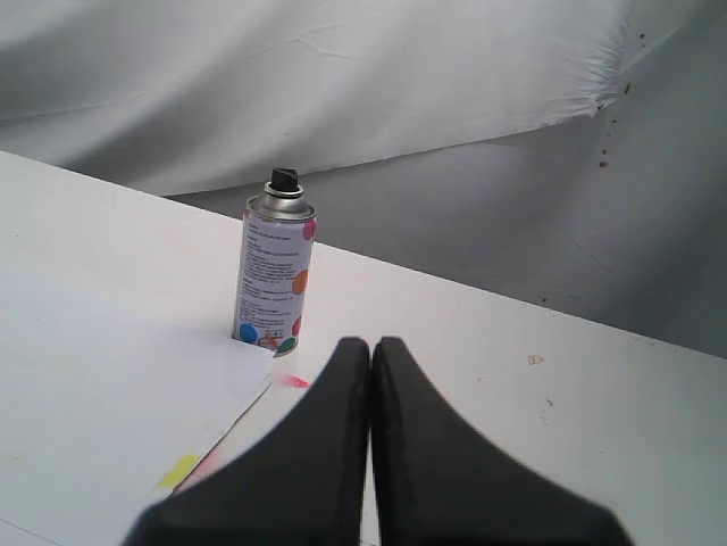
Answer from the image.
- How far should the jaws open to grab the can, in cm?
- about 5.7 cm
- Determine the length of the can. Give it in cm.
- about 15.6 cm
- What is the depth value of the can, in cm?
- about 45.9 cm
